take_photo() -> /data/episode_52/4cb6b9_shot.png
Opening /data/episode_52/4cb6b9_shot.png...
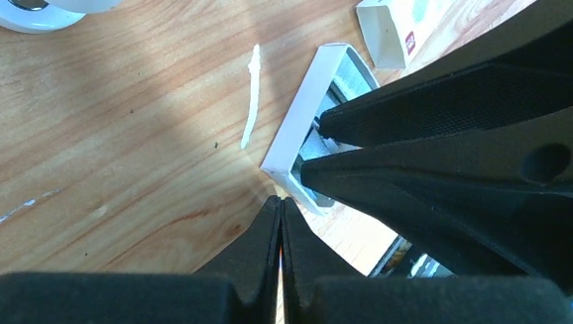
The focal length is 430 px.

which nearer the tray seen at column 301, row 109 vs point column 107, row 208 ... point column 107, row 208
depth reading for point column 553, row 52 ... 9.8cm
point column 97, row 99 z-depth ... 10.5cm
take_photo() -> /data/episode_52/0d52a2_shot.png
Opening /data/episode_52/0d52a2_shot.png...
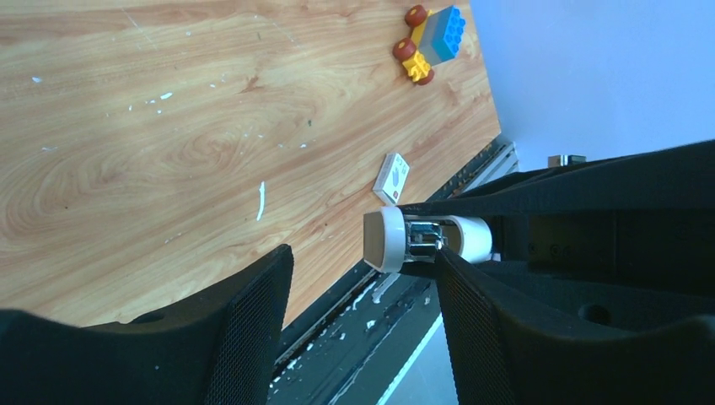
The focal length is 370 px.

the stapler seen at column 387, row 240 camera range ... 14.1cm
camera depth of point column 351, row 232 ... 39.3cm
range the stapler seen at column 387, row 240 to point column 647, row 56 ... 66.1cm
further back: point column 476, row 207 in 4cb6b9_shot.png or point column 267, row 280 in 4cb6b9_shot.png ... point column 476, row 207 in 4cb6b9_shot.png
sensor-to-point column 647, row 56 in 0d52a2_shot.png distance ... 56.7cm
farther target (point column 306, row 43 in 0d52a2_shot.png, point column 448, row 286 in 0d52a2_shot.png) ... point column 306, row 43 in 0d52a2_shot.png
